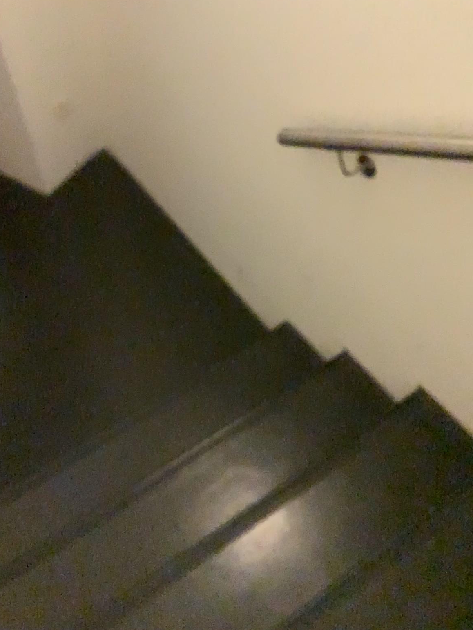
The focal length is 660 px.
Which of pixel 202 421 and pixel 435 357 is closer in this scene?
pixel 435 357

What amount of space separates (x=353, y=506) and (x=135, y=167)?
183 centimetres

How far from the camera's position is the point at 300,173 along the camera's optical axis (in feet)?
5.84

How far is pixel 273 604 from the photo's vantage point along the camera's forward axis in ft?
4.85

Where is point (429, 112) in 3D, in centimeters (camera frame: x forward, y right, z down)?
(127, 37, -39)

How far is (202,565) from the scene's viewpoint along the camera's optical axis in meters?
1.54

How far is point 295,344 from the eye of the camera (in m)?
2.27

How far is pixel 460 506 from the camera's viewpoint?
1.47m

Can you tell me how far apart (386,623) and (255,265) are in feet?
4.24

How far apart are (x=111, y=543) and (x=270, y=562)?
446 millimetres

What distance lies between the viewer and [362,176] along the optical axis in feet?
5.10

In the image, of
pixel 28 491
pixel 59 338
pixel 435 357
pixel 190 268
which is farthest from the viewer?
pixel 190 268

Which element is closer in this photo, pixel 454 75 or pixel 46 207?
pixel 454 75

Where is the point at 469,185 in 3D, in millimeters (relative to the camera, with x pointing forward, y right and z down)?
(1289, 451, -251)

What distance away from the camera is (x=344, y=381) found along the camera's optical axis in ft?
6.61

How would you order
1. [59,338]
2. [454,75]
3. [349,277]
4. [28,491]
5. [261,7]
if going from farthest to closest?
[59,338], [28,491], [349,277], [261,7], [454,75]

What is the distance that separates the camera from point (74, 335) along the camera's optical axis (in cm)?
249

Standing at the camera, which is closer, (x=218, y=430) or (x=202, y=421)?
(x=218, y=430)

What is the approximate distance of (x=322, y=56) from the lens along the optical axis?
4.73ft

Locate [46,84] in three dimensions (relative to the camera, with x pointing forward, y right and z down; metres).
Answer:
(2.58, -0.75, -0.92)

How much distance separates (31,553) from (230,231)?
1224 mm

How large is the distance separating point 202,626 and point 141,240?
1670 millimetres

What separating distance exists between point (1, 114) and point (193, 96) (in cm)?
101
